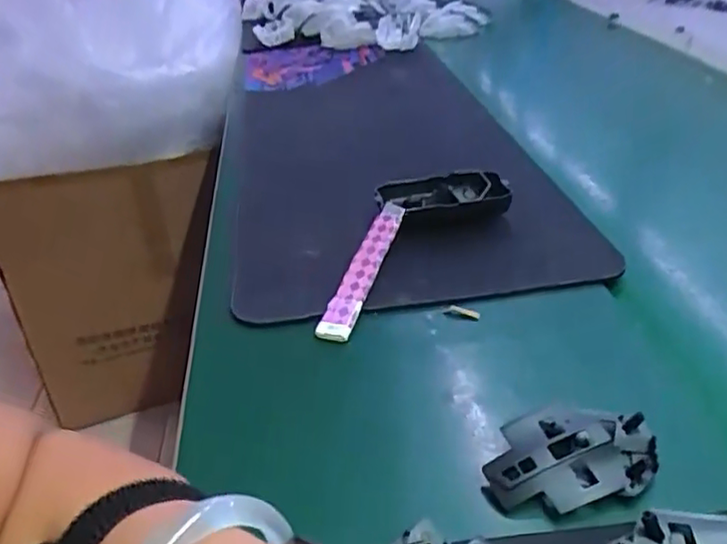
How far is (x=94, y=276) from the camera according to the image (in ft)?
3.79

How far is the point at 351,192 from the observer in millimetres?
1109

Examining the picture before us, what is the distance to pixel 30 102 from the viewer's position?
0.88 m

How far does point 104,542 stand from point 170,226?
0.89m

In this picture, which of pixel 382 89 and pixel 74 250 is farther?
pixel 74 250

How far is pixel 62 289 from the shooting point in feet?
3.95

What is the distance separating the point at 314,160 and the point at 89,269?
466 mm

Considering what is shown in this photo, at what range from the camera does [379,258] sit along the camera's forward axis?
0.45 m

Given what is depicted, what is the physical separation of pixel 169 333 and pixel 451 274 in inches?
34.30

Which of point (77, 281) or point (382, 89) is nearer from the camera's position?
point (382, 89)

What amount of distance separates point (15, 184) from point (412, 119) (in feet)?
2.11

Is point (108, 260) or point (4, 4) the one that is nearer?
point (4, 4)

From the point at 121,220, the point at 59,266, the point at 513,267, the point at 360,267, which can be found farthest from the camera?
the point at 59,266

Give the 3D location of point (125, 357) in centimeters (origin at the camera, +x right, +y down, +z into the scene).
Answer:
(-48.9, 17.5, 130.6)

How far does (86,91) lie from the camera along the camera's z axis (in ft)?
2.79

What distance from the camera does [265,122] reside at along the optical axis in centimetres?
100.2

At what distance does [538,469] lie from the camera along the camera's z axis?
0.31 m

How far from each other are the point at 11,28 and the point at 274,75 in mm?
371

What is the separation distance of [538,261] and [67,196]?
811mm

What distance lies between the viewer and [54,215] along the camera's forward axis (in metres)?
1.06

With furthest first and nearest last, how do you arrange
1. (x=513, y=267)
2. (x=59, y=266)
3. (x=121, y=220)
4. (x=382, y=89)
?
(x=59, y=266) > (x=121, y=220) > (x=382, y=89) > (x=513, y=267)

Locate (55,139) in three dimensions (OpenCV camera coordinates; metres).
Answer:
(-0.441, -0.190, 0.911)

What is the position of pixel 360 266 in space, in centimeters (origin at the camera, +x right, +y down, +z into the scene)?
(-0.2, -0.4, 45.1)
